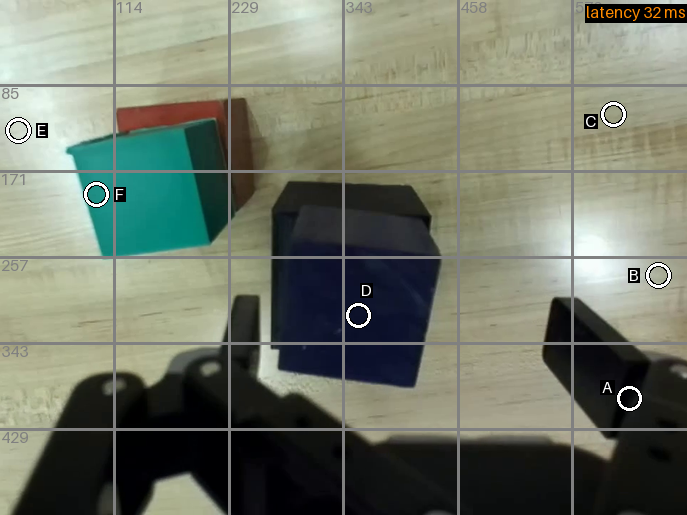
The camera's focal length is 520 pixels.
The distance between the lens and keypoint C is 269mm.
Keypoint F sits 187mm from the camera.
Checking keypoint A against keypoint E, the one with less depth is keypoint A.
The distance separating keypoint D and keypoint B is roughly 204mm.
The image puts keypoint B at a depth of 295mm.
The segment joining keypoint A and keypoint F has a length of 177mm.
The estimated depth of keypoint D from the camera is 174mm.
